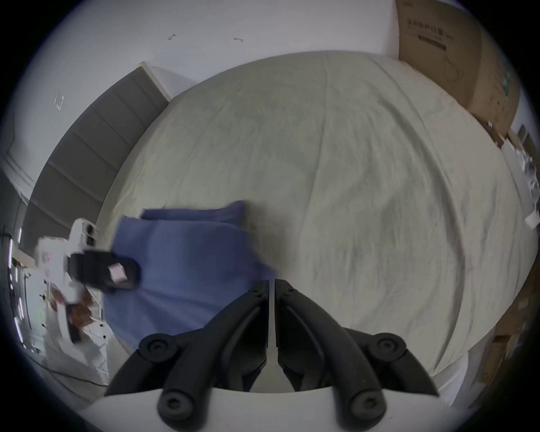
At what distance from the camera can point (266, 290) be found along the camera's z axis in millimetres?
91

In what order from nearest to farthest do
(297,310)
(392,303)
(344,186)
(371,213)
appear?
(297,310) → (392,303) → (371,213) → (344,186)

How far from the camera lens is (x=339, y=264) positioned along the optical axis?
14.4cm

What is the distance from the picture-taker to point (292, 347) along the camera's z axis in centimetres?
6.6

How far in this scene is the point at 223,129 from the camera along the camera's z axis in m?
0.299

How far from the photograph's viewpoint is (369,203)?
0.524 feet

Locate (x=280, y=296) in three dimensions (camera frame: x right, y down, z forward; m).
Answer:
(0.006, 0.045, 0.083)

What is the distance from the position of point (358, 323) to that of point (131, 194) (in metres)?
0.526

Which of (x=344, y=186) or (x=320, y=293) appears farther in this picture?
(x=344, y=186)

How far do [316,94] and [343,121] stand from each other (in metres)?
0.125

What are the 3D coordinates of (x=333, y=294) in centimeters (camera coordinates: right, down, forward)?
(6.1, 7.5, 13.5)

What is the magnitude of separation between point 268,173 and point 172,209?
0.171 m

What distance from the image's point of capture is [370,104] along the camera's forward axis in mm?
227

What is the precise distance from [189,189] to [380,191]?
0.283m

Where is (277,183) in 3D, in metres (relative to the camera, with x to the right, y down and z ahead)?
(0.010, -0.042, 0.202)

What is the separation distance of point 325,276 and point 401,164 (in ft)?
0.607

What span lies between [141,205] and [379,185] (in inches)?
17.03

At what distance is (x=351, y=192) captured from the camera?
0.559 feet

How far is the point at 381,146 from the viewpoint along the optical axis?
184 mm

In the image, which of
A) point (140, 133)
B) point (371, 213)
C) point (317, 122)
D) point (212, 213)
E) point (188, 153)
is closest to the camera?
point (371, 213)

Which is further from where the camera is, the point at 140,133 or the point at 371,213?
the point at 140,133

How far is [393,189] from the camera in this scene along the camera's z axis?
0.514ft

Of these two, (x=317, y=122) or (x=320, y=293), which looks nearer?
(x=320, y=293)
